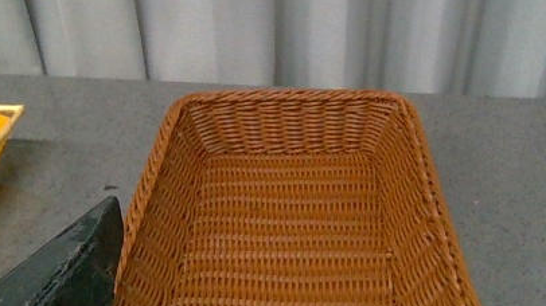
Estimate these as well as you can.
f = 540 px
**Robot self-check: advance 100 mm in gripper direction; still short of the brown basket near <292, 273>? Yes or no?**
Yes

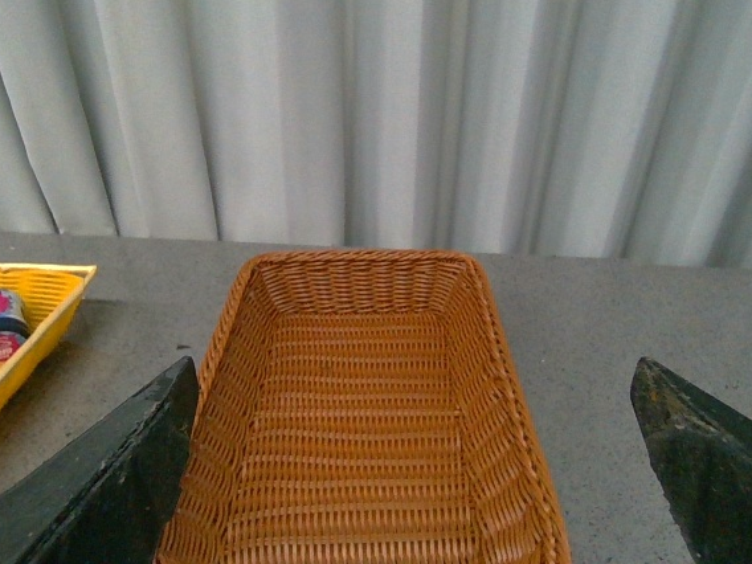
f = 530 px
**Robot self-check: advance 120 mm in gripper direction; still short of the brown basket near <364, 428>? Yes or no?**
Yes

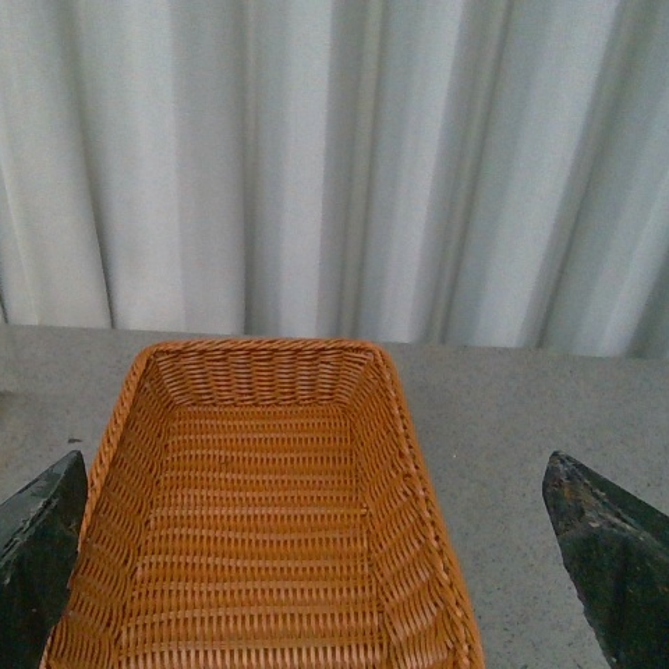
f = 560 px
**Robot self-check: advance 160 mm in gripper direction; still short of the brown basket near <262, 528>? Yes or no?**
Yes

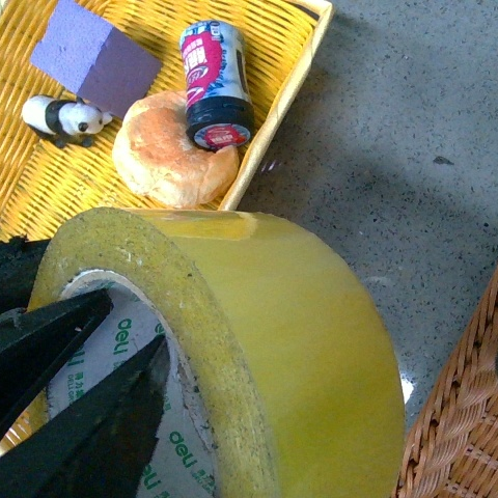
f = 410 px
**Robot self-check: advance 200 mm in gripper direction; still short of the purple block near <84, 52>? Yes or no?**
Yes

